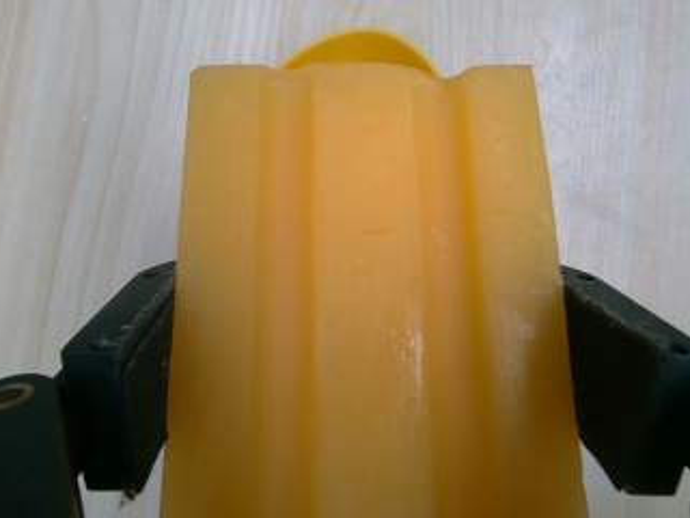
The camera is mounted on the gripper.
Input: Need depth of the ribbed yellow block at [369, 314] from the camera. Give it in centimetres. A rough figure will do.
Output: 8 centimetres
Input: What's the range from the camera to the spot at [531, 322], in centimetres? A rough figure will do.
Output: 8 centimetres
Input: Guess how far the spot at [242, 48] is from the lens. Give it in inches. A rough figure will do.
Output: 8 inches
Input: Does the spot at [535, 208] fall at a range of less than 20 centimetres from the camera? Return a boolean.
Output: True
